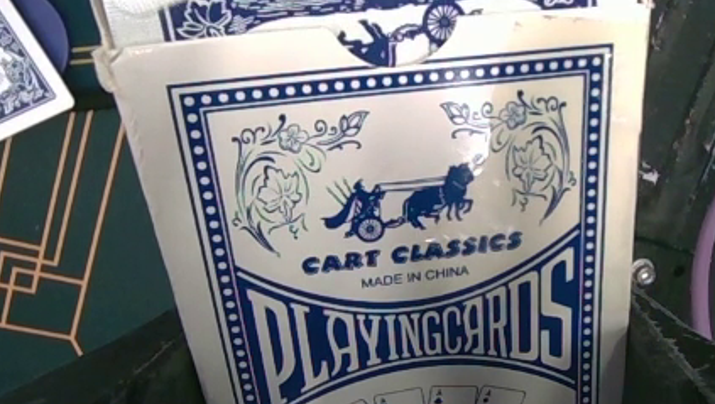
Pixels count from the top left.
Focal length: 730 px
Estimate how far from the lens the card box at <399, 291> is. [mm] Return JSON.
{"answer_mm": 100}
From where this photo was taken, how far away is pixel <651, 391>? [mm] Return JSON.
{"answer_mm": 89}
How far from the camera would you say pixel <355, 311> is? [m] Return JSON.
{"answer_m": 0.101}
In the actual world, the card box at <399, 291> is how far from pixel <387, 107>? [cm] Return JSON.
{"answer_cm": 2.6}
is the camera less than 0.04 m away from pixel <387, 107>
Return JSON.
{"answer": false}
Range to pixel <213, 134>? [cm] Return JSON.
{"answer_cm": 8.9}
